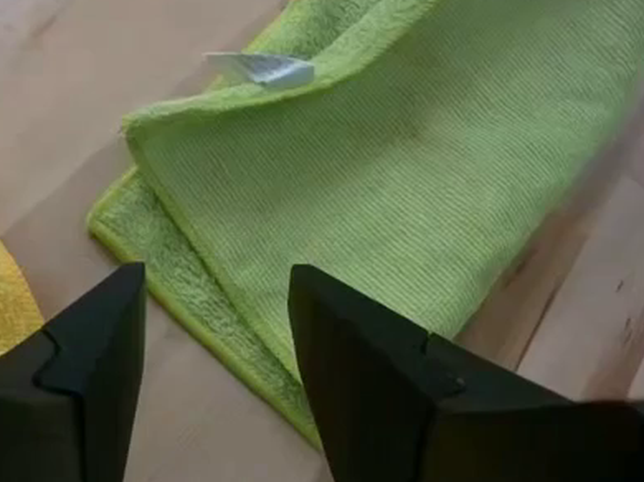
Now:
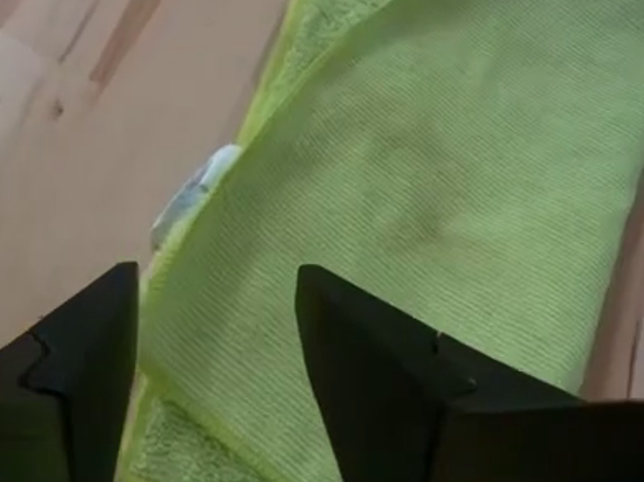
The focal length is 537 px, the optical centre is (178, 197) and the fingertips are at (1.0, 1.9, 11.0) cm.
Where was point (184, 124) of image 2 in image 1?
[218, 13]
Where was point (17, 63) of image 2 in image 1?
out of view
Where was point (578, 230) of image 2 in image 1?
[550, 156]
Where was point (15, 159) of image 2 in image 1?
out of view
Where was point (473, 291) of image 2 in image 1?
[435, 181]
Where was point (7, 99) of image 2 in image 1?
out of view
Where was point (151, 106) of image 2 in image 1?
out of view
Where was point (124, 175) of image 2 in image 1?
[161, 33]
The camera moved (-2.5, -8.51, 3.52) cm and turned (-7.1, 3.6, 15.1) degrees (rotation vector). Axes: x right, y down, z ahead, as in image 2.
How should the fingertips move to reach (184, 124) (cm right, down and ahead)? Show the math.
Match in image 1: (218, 13)
Lens distortion: small
Corrected for the turn = (218, 13) rotated by (7.1, -3.6, -15.1) degrees = (125, -64)
Parallax in y = -64 - 124 = -188 px
Pixels from centre = -64 - 197 = -261 px
Depth = (focal length × move down - pixels from centre × move ahead) / parallax = (537 × (-8.51) - (-261) × 3.52) / (-188) = (-4569.87 - (-918.72)) / (-188) = -3651.15 / (-188) = 19.4 cm
Right of the camera = (x - centre x) × depth / focal length = (184 - 178) × 19.4 / 537 = 0.2 cm
Down from the camera = (y - centre y) × depth / focal length = (124 - 197) × 19.4 / 537 = -2.6 cm
Offset = (right, down, depth) - fingertips = (0.2, -2.6, 19.4) - (1.0, 1.9, 11.0) = (-0.8, -4.5, 8.4) cm
Between the fingers? no
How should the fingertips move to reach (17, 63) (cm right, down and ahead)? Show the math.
Match in image 1: out of view, so can't triangulate
Estimated depth ≈ 18.8 cm
Right of the camera = (x - centre x) × depth / focal length = (17 - 178) × 18.8 / 537 = -5.6 cm
Down from the camera = (y - centre y) × depth / focal length = (63 - 197) × 18.8 / 537 = -4.7 cm
Offset = (right, down, depth) - fingertips = (-5.6, -4.7, 18.8) - (1.0, 1.9, 11.0) = (-6.6, -6.6, 7.8) cm
Between the fingers? no
